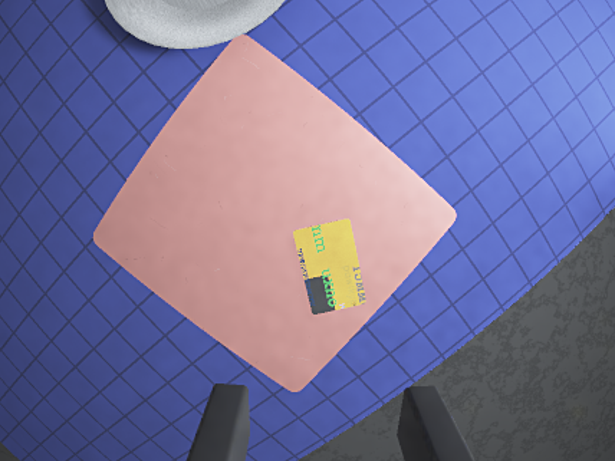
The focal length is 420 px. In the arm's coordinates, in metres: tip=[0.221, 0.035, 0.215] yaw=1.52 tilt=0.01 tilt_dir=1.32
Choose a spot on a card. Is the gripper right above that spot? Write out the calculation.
Card: pixel (329, 266)
Where the gripper would land: (309, 249)
Offset right in the picture ≈ 0.020 m
Offset up in the picture ≈ -0.016 m
Picture right, in the arm's axes = (cos(yaw), sin(yaw)) = (cos(1.52), sin(1.52)) = (0.051, 0.999)
Picture up, in the arm's axes = (-sin(yaw), cos(yaw)) = (-0.999, 0.051)
Move = offset right * picture right + offset up * picture up = 0.020 * (0.051, 0.999) + (-0.016) * (-0.999, 0.051) = (0.017, 0.019) m
New position = tip + move = (0.221, 0.035) + (0.017, 0.019) = (0.238, 0.054) m
Length of the move = sqrt(0.017^2 + 0.019^2) = 0.025 m
Lined up (within 0.02 m)? 0.025 >= 0.02, so no
